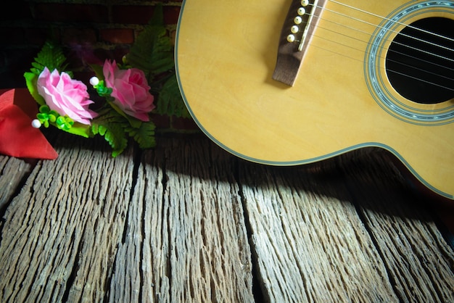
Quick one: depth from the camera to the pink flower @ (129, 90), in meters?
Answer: 0.661m
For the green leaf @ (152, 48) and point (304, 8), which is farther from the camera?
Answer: the green leaf @ (152, 48)
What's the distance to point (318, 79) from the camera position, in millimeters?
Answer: 598mm
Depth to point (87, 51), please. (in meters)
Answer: 0.721m
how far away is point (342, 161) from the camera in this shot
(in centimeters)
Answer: 74.3cm
